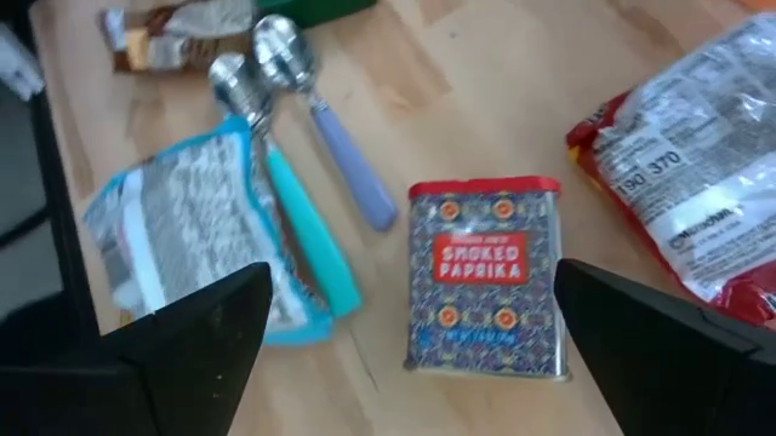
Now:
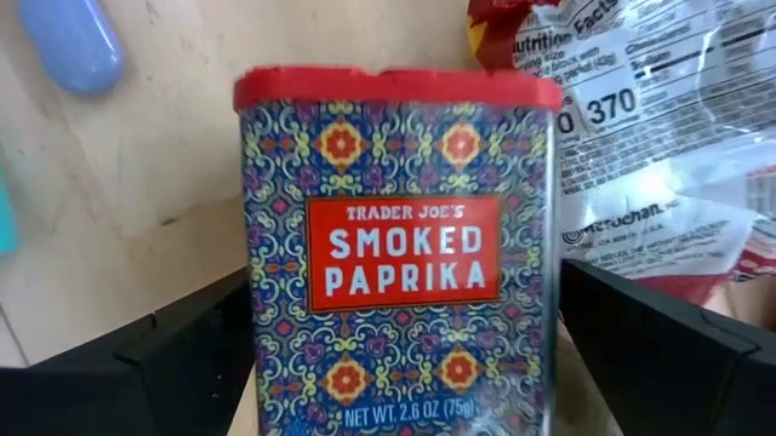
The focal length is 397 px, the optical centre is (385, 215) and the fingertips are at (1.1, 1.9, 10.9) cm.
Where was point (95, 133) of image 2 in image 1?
[385, 248]
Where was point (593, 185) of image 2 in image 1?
[673, 207]
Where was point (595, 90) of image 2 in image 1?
[650, 157]
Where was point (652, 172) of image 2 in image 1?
[712, 191]
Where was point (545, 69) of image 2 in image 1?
[615, 155]
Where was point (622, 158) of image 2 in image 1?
[686, 187]
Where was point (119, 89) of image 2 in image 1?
[394, 223]
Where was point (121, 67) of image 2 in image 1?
[395, 213]
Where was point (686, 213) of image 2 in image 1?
[753, 210]
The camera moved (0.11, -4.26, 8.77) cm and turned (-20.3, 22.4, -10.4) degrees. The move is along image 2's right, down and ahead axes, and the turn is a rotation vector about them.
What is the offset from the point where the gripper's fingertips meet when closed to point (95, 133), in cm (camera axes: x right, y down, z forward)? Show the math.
Same point in image 1: (385, 248)
Lens distortion: small
With the camera's turn undone = (385, 248) rotated by (20.3, -22.4, 10.4) degrees = (225, 84)
Disparity in x = 225 - 95 = 130 px
Pixels from centre = 225 - 385 = -160 px
Depth = (focal length * move right - pixels from centre * move ahead) / disparity = (397 * 0.11 - (-160) * 8.77) / 130 = (43.67 - (-1403.2)) / 130 = 1446.87 / 130 = 11.1 cm
Right of the camera ~ -8.3 cm
Down from the camera ~ -2.3 cm
From the fingertips = (right, down, depth) - fingertips = (-8.3, -2.3, 11.1) - (1.1, 1.9, 10.9) = (-9.4, -4.2, 0.2) cm
Would the fingertips close on that exact spot? no
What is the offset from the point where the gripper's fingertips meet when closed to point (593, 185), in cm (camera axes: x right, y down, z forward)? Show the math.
Same point in image 1: (673, 207)
Lens distortion: small
With the camera's turn undone = (673, 207) rotated by (20.3, -22.4, 10.4) degrees = (497, 107)
Disparity in x = 497 - 593 = -96 px
Pixels from centre = 497 - 385 = 112 px
Depth = (focal length * move right - pixels from centre * move ahead) / disparity = (397 * 0.11 - 112 * 8.77) / (-96) = (43.67 - 982.24) / (-96) = -938.57 / (-96) = 9.8 cm
Right of the camera = (x - centre x) * depth / focal length = (593 - 385) * 9.8 / 397 = 5.1 cm
Down from the camera = (y - centre y) * depth / focal length = (185 - 215) * 9.8 / 397 = -0.7 cm
From the fingertips = (right, down, depth) - fingertips = (5.1, -0.7, 9.8) - (1.1, 1.9, 10.9) = (4.0, -2.6, -1.1) cm
Would the fingertips close on that exact spot? no
